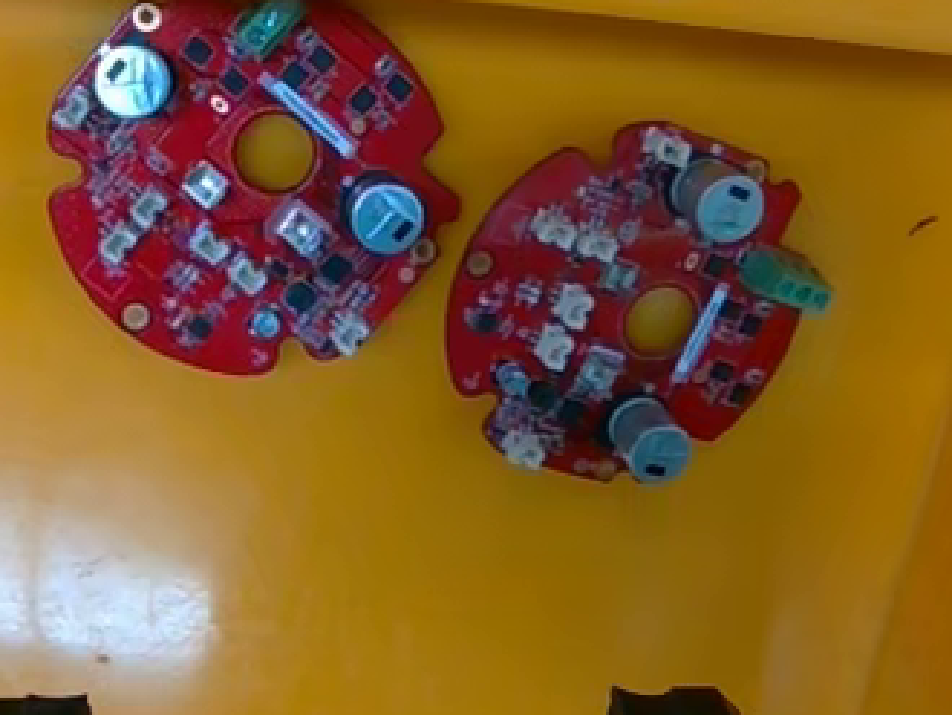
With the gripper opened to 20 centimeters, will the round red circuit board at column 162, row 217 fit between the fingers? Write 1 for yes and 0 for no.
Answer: 1
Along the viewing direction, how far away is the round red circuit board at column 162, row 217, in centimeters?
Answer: 26.1
